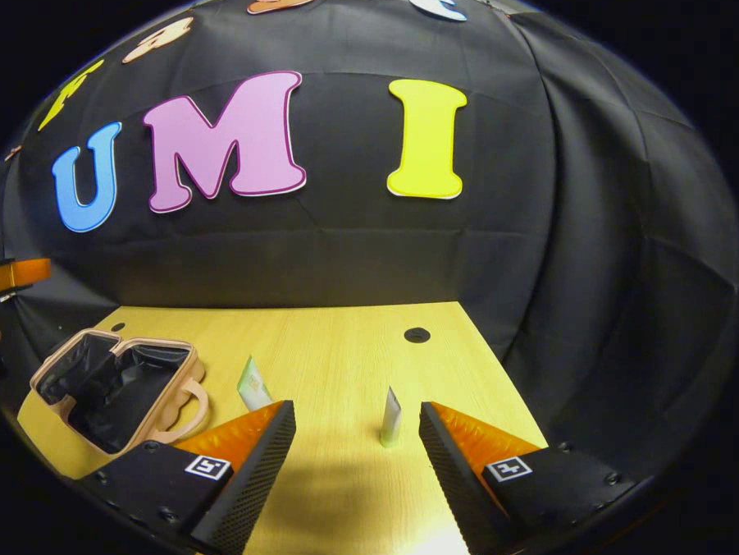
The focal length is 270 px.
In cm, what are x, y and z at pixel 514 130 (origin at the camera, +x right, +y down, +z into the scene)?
(32.9, -37.5, 43.7)

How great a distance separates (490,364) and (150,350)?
665 mm

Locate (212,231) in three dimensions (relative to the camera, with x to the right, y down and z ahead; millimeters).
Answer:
(-333, -117, 485)

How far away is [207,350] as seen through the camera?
464 mm

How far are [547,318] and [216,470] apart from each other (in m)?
0.75

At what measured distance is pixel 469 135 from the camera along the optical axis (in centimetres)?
44.2

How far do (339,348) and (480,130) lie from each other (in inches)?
22.99

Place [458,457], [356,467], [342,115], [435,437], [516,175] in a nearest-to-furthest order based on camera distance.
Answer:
1. [458,457]
2. [435,437]
3. [356,467]
4. [342,115]
5. [516,175]

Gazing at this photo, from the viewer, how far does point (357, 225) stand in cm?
52.1

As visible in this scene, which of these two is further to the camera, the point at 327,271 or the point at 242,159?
the point at 327,271

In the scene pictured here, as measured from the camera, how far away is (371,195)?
1.614 feet

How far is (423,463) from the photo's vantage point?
0.794ft

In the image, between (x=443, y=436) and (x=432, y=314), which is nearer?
(x=443, y=436)

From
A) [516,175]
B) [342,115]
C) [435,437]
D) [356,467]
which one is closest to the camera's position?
[435,437]

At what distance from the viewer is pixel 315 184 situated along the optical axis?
18.37 inches

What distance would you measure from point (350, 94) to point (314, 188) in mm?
228

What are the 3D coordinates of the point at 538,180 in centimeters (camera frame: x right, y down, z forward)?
(40.5, -26.7, 49.6)

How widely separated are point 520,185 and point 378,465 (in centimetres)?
65.3

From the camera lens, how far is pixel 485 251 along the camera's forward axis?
0.58 meters

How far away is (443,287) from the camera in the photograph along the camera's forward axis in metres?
0.62

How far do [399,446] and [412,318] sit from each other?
0.34 meters

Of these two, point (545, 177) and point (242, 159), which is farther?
point (545, 177)

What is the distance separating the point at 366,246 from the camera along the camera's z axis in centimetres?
54.9
